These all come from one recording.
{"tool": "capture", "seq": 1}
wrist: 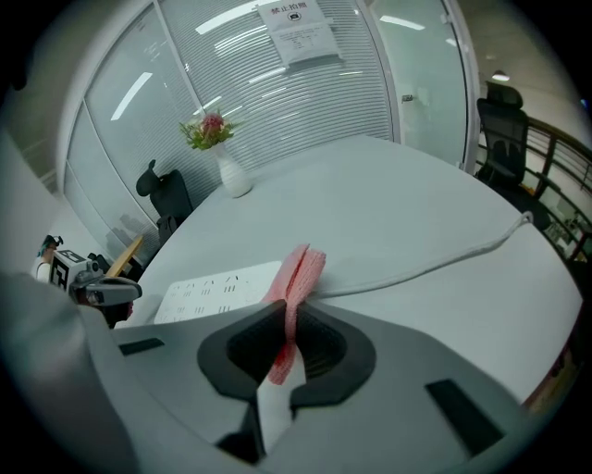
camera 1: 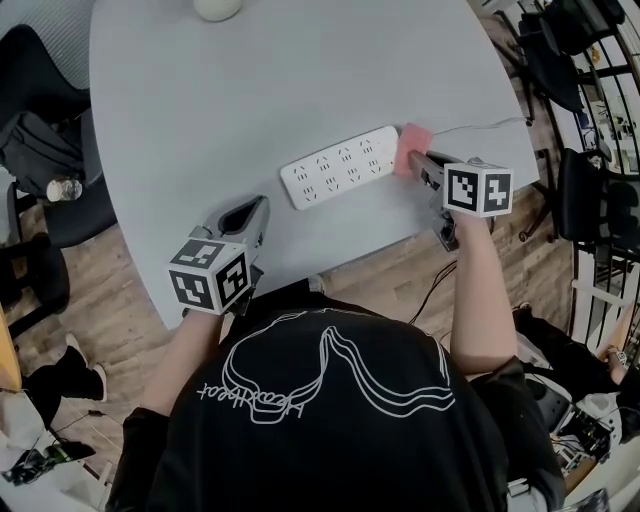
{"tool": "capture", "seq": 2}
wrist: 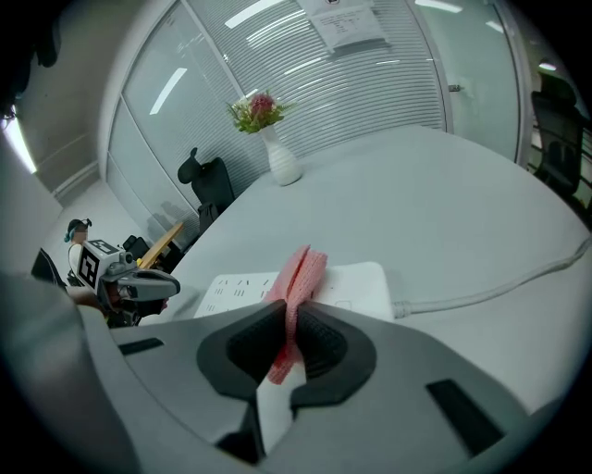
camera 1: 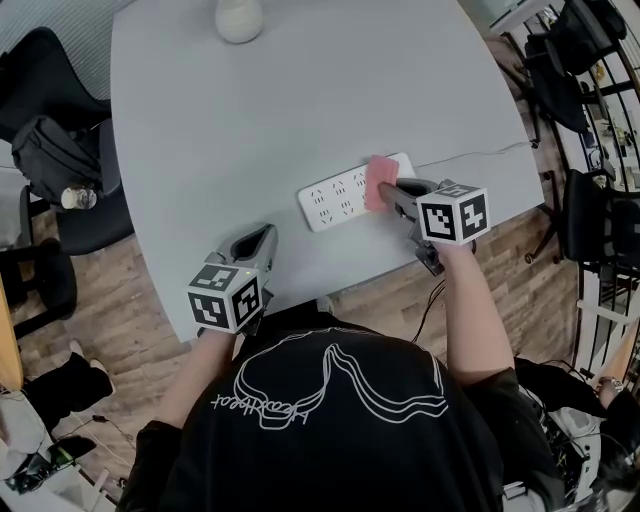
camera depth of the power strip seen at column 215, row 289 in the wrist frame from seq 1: 6 inches
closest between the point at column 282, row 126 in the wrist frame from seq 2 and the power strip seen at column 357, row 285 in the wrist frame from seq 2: The power strip seen at column 357, row 285 in the wrist frame from seq 2
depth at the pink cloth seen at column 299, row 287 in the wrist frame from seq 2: 4 inches
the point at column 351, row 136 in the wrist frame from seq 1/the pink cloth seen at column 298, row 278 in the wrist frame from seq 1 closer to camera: The pink cloth seen at column 298, row 278 in the wrist frame from seq 1
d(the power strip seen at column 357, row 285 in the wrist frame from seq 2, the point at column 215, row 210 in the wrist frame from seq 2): 40 inches
